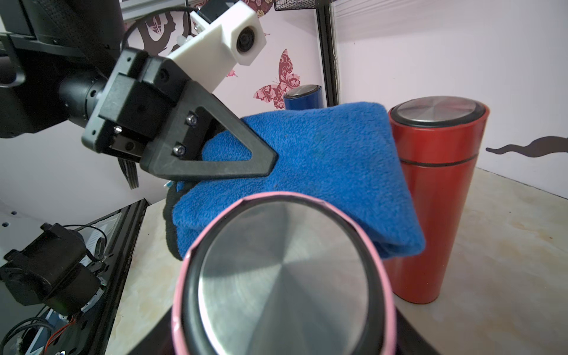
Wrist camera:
In this photo, of the red thermos seen at [436, 199] and the folded blue cloth seen at [322, 159], the one closer to the camera is the folded blue cloth.
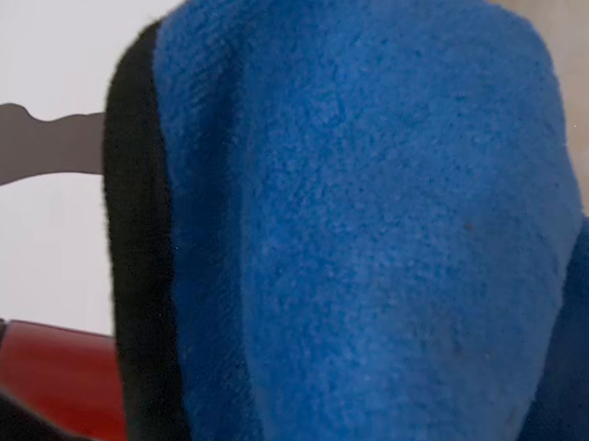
In this photo, of the folded blue cloth seen at [380, 268] and the surface at [15, 242], the one closer to the camera is the folded blue cloth seen at [380, 268].
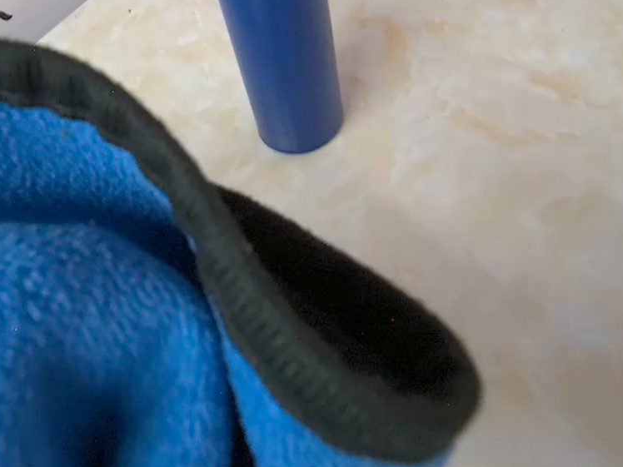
In this photo, of the surface at [43, 305] and the surface at [385, 56], the one closer to the camera is the surface at [43, 305].
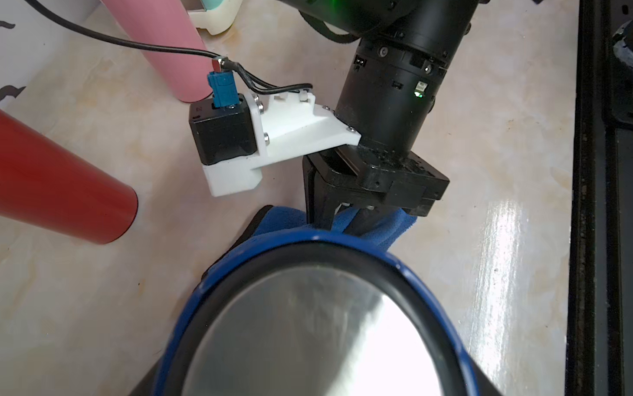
In this photo, of the surface at [576, 51] and the surface at [230, 272], the one closer to the camera is the surface at [230, 272].
